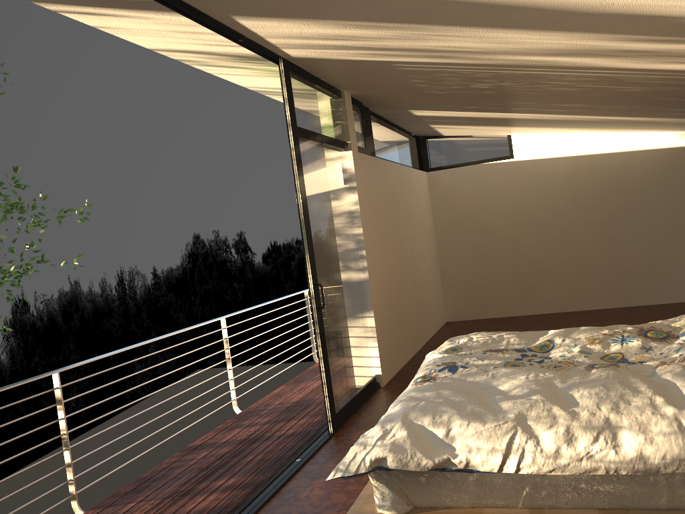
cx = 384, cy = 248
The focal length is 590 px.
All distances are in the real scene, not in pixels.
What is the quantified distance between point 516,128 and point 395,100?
2.14 meters

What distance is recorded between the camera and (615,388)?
2135 mm

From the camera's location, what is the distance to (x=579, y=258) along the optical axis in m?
7.26

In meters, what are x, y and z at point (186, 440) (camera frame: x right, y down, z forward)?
(-9.21, 8.97, 27.54)

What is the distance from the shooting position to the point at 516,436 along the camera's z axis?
203 centimetres

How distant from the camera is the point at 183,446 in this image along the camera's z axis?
88.0ft

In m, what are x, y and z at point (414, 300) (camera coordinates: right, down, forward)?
(0.32, 0.56, 6.27)

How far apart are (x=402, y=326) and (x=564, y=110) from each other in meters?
2.57

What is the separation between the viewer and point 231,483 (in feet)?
10.7

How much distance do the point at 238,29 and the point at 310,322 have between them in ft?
12.1

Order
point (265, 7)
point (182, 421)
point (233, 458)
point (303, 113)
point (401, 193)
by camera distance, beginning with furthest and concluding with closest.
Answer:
point (182, 421) → point (401, 193) → point (303, 113) → point (233, 458) → point (265, 7)

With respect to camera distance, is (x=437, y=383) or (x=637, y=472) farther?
(x=437, y=383)

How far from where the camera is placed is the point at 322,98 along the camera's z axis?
4.46 m

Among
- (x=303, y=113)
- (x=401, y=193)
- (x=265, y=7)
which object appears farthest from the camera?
(x=401, y=193)

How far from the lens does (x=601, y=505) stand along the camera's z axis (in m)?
1.97

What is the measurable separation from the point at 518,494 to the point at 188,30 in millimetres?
2860

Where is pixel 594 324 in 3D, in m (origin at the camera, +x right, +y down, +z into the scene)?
(2.25, 0.82, 6.33)

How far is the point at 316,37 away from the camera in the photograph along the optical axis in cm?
336

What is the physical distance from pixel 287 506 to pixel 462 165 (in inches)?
217

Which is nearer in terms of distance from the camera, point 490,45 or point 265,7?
point 265,7

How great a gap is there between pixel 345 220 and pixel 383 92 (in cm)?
115

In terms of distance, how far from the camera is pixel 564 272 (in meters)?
7.32
